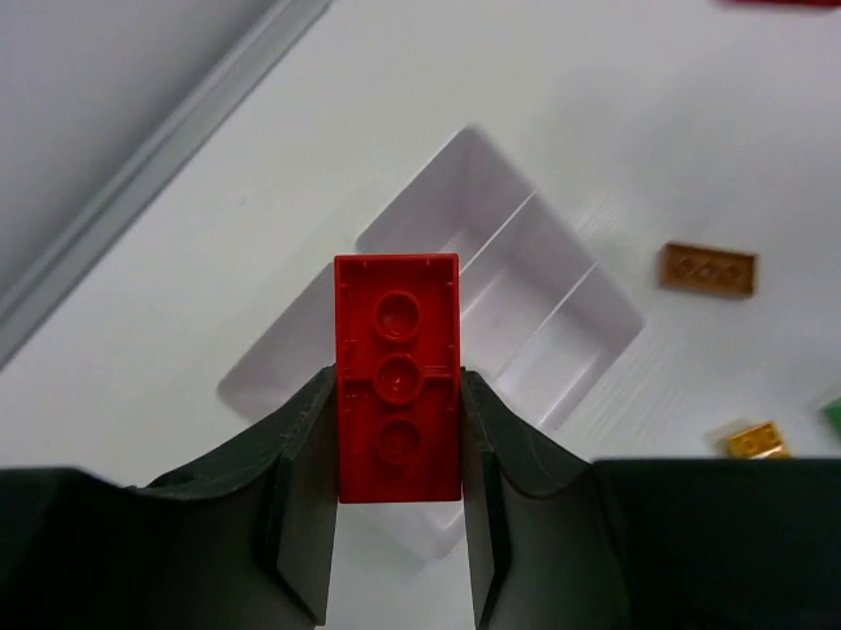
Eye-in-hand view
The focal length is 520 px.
If a zoomed-in crop is centered on the narrow red lego at (x=398, y=361) and I want it on the brown plastic brick at (x=690, y=268) instead, which way do I slide the crop, left or right?
Answer: right
Suppose scene points in front of the lens get negative z values. Which object's z is the minimum of the two, the brown plastic brick at (x=690, y=268) or the narrow red lego at (x=398, y=361)?
Answer: the brown plastic brick
Sorting objects by depth in ascending order, with depth measured from the camera, which comes first, the brown plastic brick at (x=690, y=268) or the narrow red lego at (x=398, y=361)?
Answer: the narrow red lego
Turn this picture upside down. Is the narrow red lego at (x=398, y=361) then on the left or right of the brown plastic brick at (x=690, y=268)?
Answer: right
